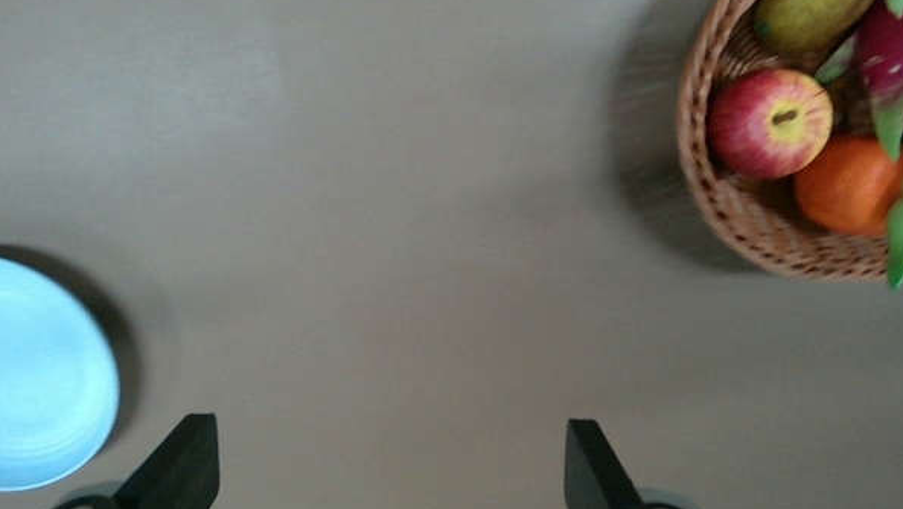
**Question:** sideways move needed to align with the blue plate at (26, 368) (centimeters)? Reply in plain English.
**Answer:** Compared with the fingertips, the blue plate at (26, 368) sits off to the side by 31.2 cm left.

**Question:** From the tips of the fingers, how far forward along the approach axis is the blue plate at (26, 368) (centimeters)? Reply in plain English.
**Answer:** The blue plate at (26, 368) lies ahead of the gripper tips, along the gripper axis, by 29.6 cm.

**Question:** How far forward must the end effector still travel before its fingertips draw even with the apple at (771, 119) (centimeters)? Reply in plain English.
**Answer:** The along-axis distance from the fingertips to the apple at (771, 119) works out to 21.2 cm.

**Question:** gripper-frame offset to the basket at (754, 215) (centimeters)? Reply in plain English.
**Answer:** The gripper-frame move from the fingertips to the basket at (754, 215) is 24.2 cm right, 4.9 cm up and 26.1 cm forward.

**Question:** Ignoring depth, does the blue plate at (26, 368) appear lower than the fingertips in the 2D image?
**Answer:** No.

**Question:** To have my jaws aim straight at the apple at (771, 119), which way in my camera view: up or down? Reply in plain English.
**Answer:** To face the apple at (771, 119) head-on, the arm should shift in its camera frame up.

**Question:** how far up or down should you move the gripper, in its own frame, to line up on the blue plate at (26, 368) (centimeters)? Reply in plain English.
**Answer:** The TCP, moving up or down in the gripper's own frame to center on the blue plate at (26, 368), needs to go 7.5 cm down.

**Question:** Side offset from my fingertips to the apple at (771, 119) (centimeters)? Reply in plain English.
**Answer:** The left/right displacement of the apple at (771, 119) relative to the tool tip is 22.3 cm right.

